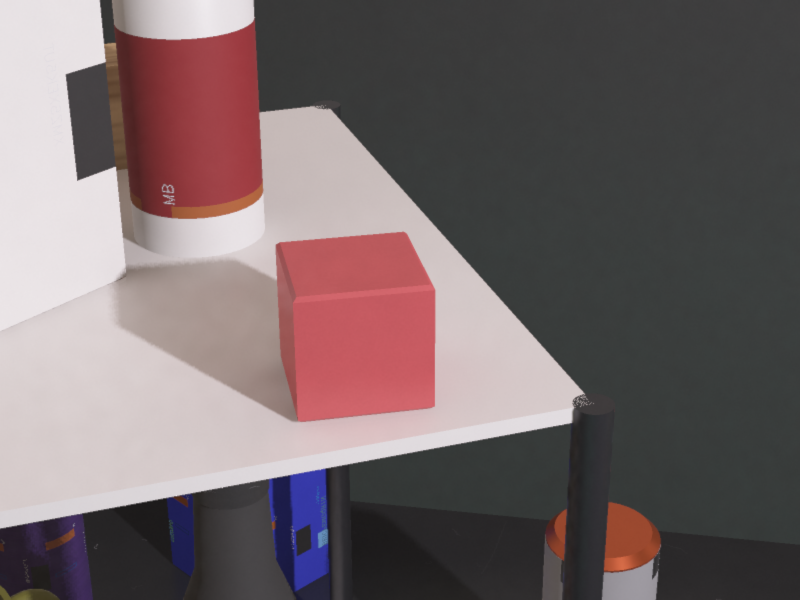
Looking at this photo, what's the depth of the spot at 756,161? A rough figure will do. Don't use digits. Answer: One thousand one hundred twenty-nine millimetres.
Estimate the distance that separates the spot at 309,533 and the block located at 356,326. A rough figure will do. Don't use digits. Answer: Four hundred fifty-seven millimetres.
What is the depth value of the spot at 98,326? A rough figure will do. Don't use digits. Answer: Four hundred seventy-nine millimetres.
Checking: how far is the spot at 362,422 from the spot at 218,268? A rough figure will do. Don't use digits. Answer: One hundred seventeen millimetres.
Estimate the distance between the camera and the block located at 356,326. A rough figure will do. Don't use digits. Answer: Four hundred thirteen millimetres.
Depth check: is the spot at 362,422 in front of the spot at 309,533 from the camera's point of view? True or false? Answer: True.
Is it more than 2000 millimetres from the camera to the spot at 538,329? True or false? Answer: False.
